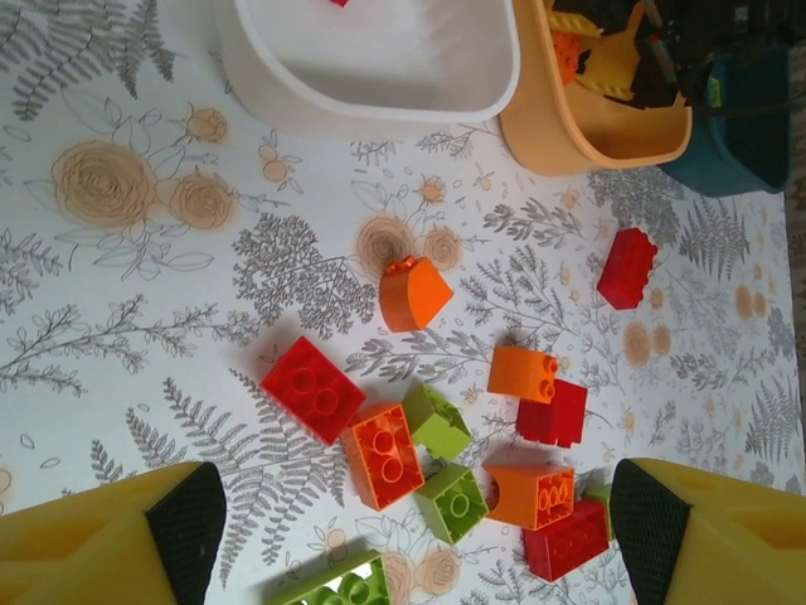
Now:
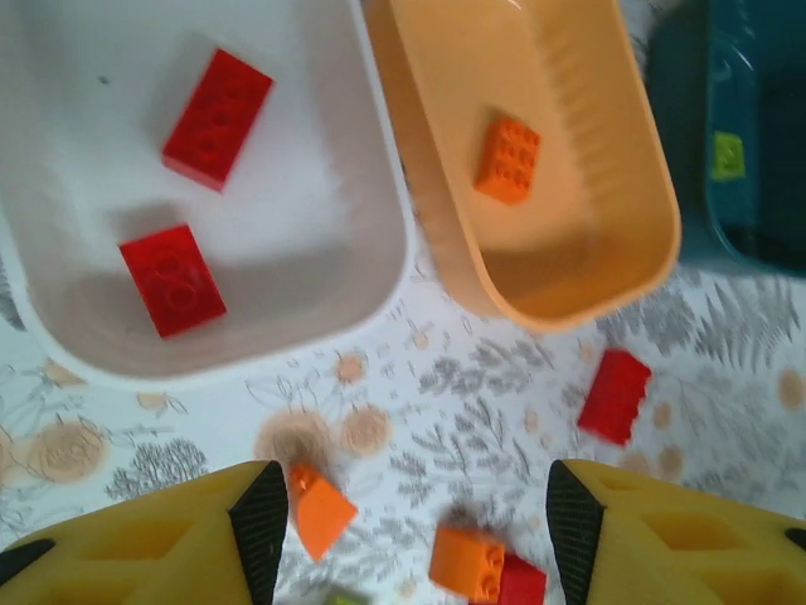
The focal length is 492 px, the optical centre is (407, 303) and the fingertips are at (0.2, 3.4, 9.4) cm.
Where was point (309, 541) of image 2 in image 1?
[414, 311]
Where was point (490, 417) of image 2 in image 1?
[535, 264]
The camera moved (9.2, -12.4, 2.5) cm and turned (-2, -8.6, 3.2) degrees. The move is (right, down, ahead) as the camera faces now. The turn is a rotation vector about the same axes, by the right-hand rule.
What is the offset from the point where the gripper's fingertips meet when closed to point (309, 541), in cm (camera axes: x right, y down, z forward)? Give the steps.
In image 1: (414, 311)
Lens distortion: small
With the camera's turn undone = (414, 311) rotated by (2, 8.6, -3.2) degrees = (489, 291)
Disparity in y = 291 - 541 = -250 px
Pixels from centre = 291 - 303 = -12 px
Depth = (focal length * move down - pixels from centre * move ahead) / disparity = (492 * (-12.4) - (-12) * 2.5) / (-250) = (-6100.8 - (-30)) / (-250) = -6070.8 / (-250) = 24.3 cm
Right of the camera ≈ -4.9 cm
Down from the camera ≈ 11.9 cm
Offset = (right, down, depth) - fingertips = (-4.9, 11.9, 24.3) - (0.2, 3.4, 9.4) = (-5.1, 8.5, 14.9) cm
Between the fingers? no
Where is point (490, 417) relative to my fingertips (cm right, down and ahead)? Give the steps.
In image 1: (535, 264)
Lens distortion: small
With the camera's turn undone = (535, 264) rotated by (2, 8.6, -3.2) degrees = (615, 234)
Disparity in y = 234 - 417 = -183 px
Pixels from centre = 234 - 303 = -69 px
Depth = (focal length * move down - pixels from centre * move ahead) / disparity = (492 * (-12.4) - (-69) * 2.5) / (-183) = (-6100.8 - (-172.5)) / (-183) = -5928.3 / (-183) = 32.4 cm
Right of the camera = (x - centre x) * depth / focal length = (490 - 407) * 32.4 / 492 = 5.5 cm
Down from the camera = (y - centre y) * depth / focal length = (417 - 303) * 32.4 / 492 = 7.5 cm
Offset = (right, down, depth) - fingertips = (5.5, 7.5, 32.4) - (0.2, 3.4, 9.4) = (5.3, 4.1, 23.0) cm
Between the fingers? no
